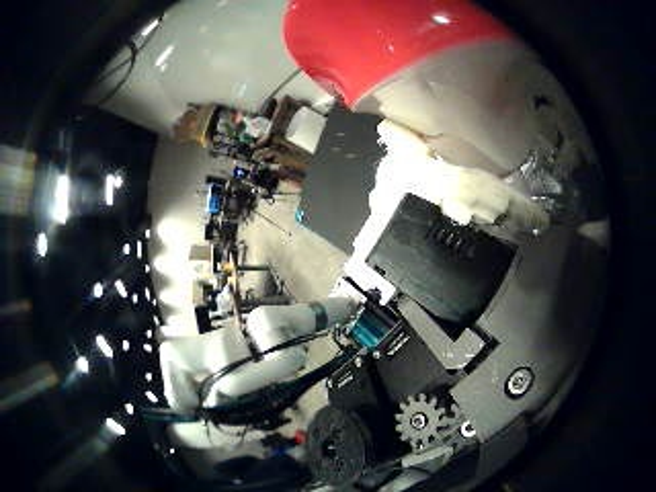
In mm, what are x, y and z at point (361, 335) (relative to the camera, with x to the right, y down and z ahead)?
(122, 311, 470)

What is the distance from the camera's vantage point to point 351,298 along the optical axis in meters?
0.513

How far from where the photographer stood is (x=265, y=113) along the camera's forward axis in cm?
106.5

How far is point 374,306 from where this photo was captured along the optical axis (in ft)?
1.481

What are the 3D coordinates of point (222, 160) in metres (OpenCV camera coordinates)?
(-3.470, -2.765, 4.224)

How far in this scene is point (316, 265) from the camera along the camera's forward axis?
1.809m

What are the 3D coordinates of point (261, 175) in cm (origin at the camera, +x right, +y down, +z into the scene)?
(-146.7, -154.8, 322.0)

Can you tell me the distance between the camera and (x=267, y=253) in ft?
9.857

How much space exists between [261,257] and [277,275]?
0.986 metres

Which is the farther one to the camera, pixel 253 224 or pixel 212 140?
pixel 253 224

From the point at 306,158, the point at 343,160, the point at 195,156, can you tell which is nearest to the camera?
the point at 343,160

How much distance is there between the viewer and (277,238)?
2683 millimetres

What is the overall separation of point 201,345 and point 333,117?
34.46 inches

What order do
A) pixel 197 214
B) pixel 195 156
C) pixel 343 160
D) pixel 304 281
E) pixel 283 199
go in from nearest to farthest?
pixel 343 160
pixel 304 281
pixel 283 199
pixel 195 156
pixel 197 214

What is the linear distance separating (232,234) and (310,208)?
565.9 cm

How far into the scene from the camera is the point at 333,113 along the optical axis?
55.7 cm

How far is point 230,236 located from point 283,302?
4360 mm

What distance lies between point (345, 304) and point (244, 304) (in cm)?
163.6

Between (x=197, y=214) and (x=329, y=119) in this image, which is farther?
(x=197, y=214)

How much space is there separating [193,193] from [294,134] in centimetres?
532.2

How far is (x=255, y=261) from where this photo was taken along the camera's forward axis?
11.756 feet

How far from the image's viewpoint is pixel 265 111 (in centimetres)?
104.9

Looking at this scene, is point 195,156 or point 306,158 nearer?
point 306,158
